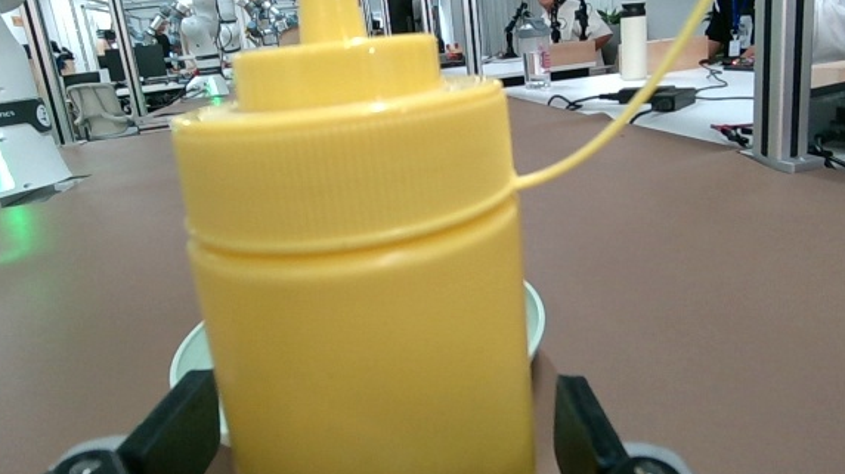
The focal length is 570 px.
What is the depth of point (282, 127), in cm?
8.9
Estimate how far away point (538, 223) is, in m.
0.52
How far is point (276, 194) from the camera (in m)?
0.09
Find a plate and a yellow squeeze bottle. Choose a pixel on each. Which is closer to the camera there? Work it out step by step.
Plate: pixel (192, 355), depth ≈ 30.6 cm
Yellow squeeze bottle: pixel (356, 250), depth ≈ 9.3 cm
Comparison: 9.3 < 30.6
Answer: yellow squeeze bottle
